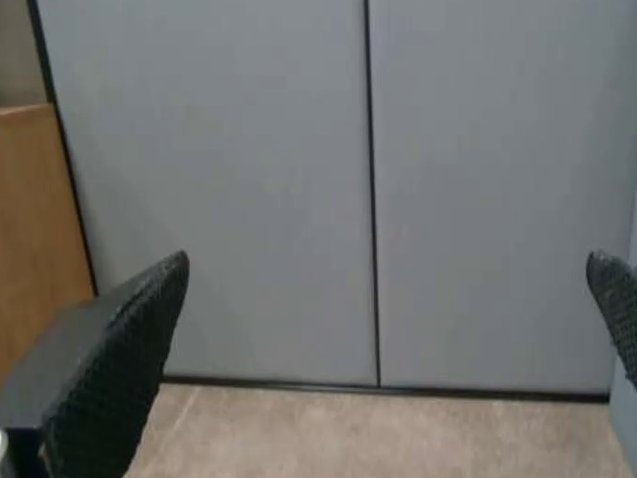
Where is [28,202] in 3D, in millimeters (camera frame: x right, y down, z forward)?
(-479, -45, 782)

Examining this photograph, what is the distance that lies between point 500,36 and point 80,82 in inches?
26.97

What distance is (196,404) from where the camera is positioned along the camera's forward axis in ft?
2.97

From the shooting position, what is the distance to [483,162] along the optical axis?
0.70 metres

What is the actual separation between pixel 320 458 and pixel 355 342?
0.18 m

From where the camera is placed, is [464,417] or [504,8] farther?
[464,417]

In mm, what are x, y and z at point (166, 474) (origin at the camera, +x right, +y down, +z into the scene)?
(-252, 295, 761)

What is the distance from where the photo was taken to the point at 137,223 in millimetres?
875

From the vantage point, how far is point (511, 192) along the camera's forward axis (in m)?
0.70

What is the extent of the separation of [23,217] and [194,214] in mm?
268

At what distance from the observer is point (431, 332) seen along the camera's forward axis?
0.81 meters

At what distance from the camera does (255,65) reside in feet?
2.40

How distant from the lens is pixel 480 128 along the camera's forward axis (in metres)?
0.68

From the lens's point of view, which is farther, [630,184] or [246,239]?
[246,239]

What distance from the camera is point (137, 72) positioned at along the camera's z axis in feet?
2.56

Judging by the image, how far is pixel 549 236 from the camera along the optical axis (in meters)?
0.71

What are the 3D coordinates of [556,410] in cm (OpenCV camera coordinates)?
(43.2, 23.4, 79.2)

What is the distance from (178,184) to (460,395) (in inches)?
23.53

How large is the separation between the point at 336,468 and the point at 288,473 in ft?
0.26

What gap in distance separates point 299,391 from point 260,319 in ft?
0.45

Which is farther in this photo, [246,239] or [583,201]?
[246,239]
